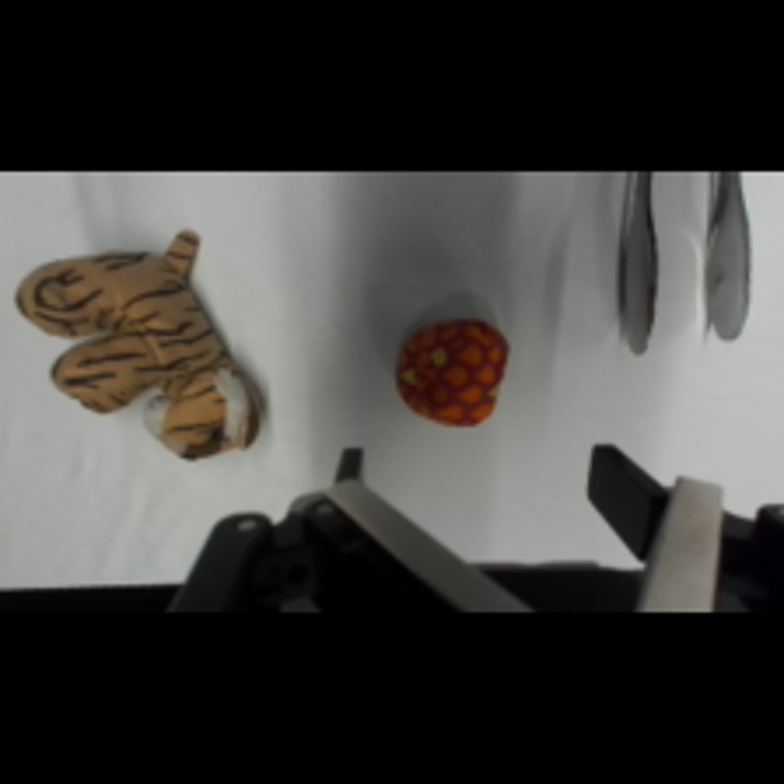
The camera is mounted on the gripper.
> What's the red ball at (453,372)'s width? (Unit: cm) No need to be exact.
6 centimeters
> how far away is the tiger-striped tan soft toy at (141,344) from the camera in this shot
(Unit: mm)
219 millimeters
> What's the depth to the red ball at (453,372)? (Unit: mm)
241 millimeters
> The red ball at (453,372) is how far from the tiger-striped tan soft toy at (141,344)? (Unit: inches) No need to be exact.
7 inches
